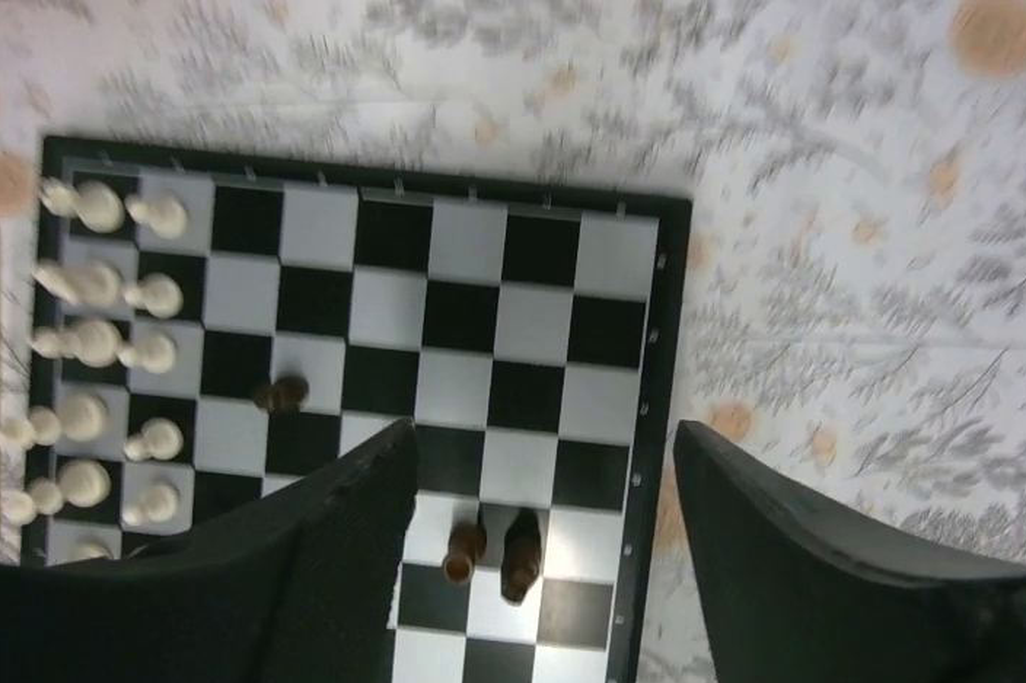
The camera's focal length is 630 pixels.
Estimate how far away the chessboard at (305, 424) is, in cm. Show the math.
True span ≈ 28.1 cm
Endpoints: (30, 397), (661, 460)
Span in the image = √((661 − 30)² + (460 − 397)²) = 634 px
Depth = focal length × true span ÷ span in the image = 630 × 28.1 ÷ 634 = 27.9 cm
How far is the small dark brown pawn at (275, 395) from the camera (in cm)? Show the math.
True span ≈ 2.3 cm
Endpoints: (254, 399), (308, 391)
Span in the image = √((308 − 254)² + (399 − 391)²) = 55 px
Depth = focal length × true span ÷ span in the image = 630 × 2.3 ÷ 55 = 26.3 cm
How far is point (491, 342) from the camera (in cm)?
27.3
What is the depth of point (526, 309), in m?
0.272
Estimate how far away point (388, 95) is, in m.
0.284
